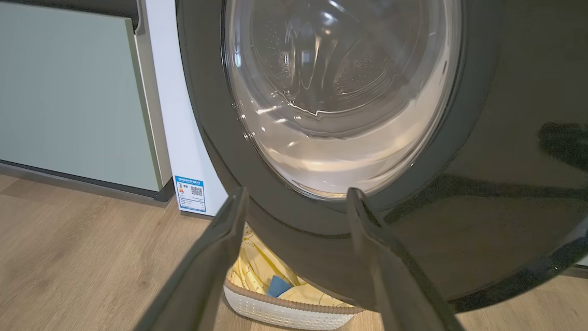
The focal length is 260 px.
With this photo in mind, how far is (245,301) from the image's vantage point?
0.43 m

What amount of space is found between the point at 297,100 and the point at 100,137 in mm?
429

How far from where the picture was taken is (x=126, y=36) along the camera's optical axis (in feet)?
1.32

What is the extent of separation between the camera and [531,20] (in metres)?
0.13

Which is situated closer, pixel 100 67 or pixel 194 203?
pixel 100 67

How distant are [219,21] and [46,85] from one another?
1.265 ft

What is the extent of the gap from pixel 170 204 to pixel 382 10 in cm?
68.2

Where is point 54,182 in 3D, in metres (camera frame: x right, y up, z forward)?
(-0.699, -0.049, 0.724)

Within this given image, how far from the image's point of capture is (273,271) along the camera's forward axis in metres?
0.52

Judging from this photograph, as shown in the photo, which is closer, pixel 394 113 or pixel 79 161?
pixel 394 113

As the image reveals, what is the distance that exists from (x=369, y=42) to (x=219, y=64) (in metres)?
0.24

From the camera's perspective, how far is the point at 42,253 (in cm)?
56.3

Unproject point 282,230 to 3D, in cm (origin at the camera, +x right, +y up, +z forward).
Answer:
(-1.5, -8.2, 32.4)

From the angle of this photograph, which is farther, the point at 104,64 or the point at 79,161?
the point at 79,161

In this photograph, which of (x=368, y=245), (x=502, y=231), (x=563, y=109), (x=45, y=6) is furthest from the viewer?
(x=45, y=6)

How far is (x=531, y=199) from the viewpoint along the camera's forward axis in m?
0.14

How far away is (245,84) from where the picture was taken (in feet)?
1.42

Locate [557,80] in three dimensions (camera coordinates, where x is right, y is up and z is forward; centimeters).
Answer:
(14.0, 4.5, 12.5)

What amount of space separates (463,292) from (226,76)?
400 mm

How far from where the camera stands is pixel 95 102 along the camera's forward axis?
0.48m

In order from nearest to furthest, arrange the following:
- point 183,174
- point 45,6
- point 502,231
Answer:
point 502,231, point 45,6, point 183,174

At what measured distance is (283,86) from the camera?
44.7 cm

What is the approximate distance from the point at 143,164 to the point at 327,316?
495 millimetres
